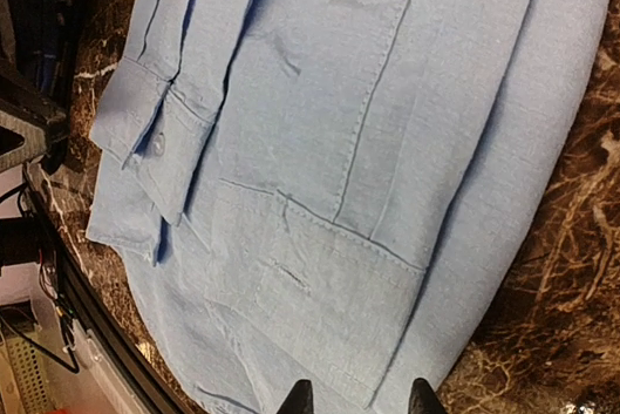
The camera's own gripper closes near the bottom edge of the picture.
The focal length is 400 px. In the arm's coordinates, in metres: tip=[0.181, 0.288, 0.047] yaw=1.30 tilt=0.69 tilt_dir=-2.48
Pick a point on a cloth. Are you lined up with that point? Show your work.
Cloth: pixel (342, 96)
Spot straight below the gripper: (417, 349)
Gap right in the picture ~ -0.024 m
Gap up in the picture ~ 0.079 m
Picture right, in the arm's axes = (cos(yaw), sin(yaw)) = (cos(1.30), sin(1.30)) = (0.267, 0.964)
Picture up, in the arm's axes = (-sin(yaw), cos(yaw)) = (-0.964, 0.267)
Move = gap right * picture right + gap up * picture up = -0.024 * (0.267, 0.964) + 0.079 * (-0.964, 0.267) = (-0.083, -0.002) m
New position = tip + move = (0.181, 0.288) + (-0.083, -0.002) = (0.098, 0.286) m
Distance to move = sqrt((-0.083)**2 + (-0.002)**2) = 0.083 m
Lined up (within 0.02 m)? 0.083 >= 0.02, so no
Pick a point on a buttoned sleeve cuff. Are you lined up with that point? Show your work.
Buttoned sleeve cuff: pixel (134, 94)
Spot straight below the gripper: (417, 349)
Gap right in the picture ~ -0.168 m
Gap up in the picture ~ 0.102 m
Picture right, in the arm's axes = (cos(yaw), sin(yaw)) = (cos(1.30), sin(1.30)) = (0.267, 0.964)
Picture up, in the arm's axes = (-sin(yaw), cos(yaw)) = (-0.964, 0.267)
Move = gap right * picture right + gap up * picture up = -0.168 * (0.267, 0.964) + 0.102 * (-0.964, 0.267) = (-0.143, -0.135) m
New position = tip + move = (0.181, 0.288) + (-0.143, -0.135) = (0.038, 0.153) m
Distance to move = sqrt((-0.143)**2 + (-0.135)**2) = 0.197 m
Lined up (within 0.02 m)? 0.197 >= 0.02, so no
